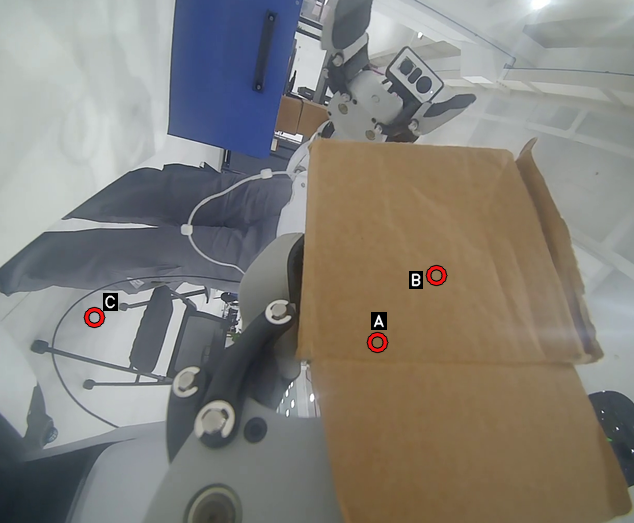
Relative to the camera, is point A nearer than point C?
yes
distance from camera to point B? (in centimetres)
7.7 cm.
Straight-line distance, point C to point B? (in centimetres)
Straight line: 193.1 cm.
